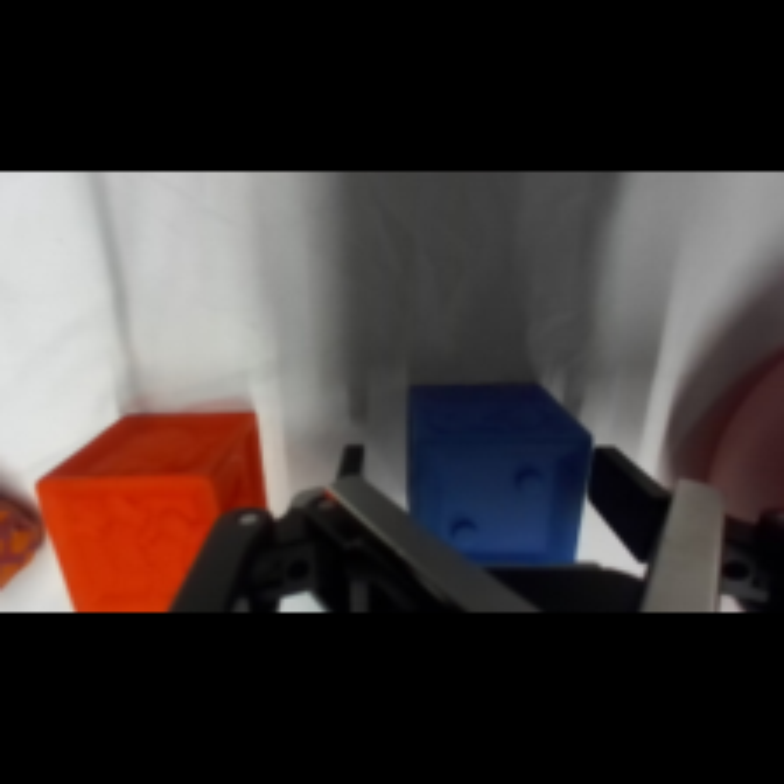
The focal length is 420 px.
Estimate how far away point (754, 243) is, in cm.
16.2
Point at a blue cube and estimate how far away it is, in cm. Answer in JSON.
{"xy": [495, 477], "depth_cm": 13.8}
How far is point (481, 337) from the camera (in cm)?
17.2
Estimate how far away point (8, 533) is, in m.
0.18
